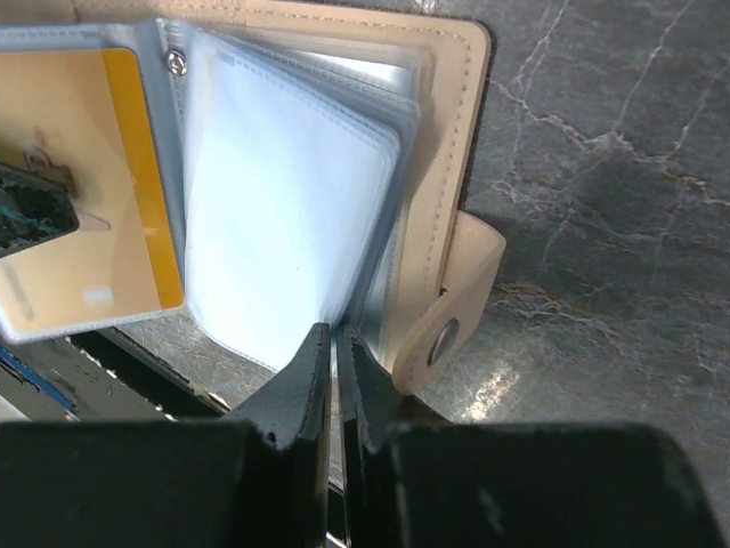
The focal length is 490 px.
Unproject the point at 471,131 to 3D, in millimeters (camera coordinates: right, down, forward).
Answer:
(23, -31, 110)

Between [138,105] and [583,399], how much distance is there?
14.5 cm

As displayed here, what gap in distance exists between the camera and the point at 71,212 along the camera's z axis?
12.9 cm

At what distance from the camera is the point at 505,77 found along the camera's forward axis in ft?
0.339

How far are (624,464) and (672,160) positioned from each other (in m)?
0.085

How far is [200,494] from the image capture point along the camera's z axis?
0.030 metres

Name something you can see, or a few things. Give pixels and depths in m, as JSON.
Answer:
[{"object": "orange-gold card", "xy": [75, 148], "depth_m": 0.133}]

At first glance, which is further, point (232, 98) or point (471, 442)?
point (232, 98)

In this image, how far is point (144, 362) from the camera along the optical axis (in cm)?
23.5

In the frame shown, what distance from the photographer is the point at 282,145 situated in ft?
0.411

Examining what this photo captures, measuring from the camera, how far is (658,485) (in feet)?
0.103

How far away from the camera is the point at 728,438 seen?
117 mm

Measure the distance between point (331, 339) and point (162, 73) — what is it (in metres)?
0.089

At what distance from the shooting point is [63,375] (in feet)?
0.902

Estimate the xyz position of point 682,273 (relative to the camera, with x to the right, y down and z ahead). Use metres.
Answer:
(0.066, 0.000, 0.106)

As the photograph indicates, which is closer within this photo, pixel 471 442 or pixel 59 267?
pixel 471 442

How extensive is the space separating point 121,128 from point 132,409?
0.556ft

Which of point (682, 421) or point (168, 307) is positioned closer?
point (682, 421)
